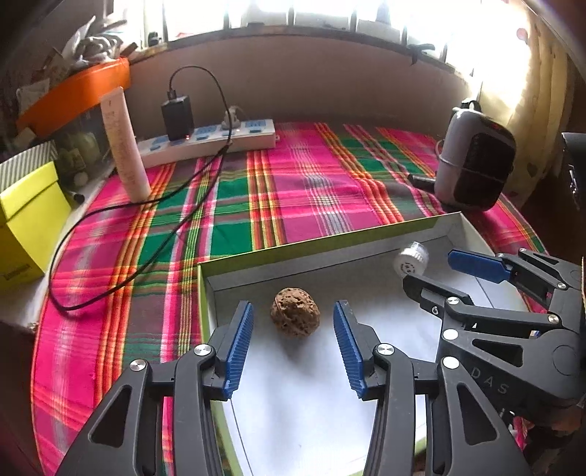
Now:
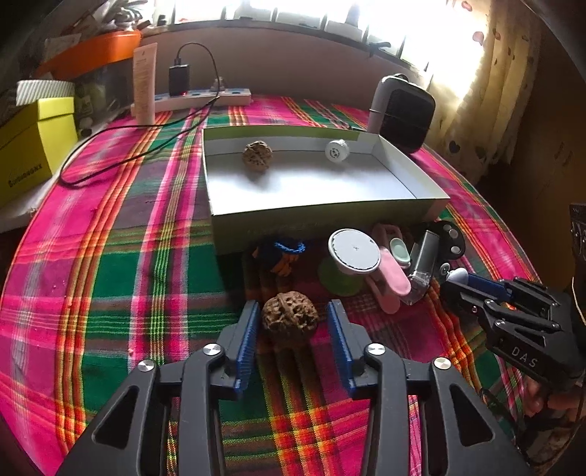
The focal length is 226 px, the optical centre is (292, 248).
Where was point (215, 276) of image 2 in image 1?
out of view
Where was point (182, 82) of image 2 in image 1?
[182, 121]
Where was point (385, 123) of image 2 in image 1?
[461, 180]
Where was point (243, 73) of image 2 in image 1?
[263, 94]
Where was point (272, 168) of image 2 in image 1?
[318, 319]
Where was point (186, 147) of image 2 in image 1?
[187, 261]
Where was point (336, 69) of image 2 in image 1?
[377, 81]
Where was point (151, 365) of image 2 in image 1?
on the gripper
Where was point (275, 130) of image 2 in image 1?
[320, 244]
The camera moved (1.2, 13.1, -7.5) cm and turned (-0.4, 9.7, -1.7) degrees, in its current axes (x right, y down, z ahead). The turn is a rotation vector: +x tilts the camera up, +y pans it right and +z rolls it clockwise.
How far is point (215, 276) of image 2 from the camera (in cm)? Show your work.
Same point in image 1: out of view, so can't triangulate
Estimated depth ≈ 13.8 cm
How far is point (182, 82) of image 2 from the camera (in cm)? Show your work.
Same point in image 1: (182, 121)
Lens distortion: too large to triangulate
Estimated depth ≈ 32.1 cm
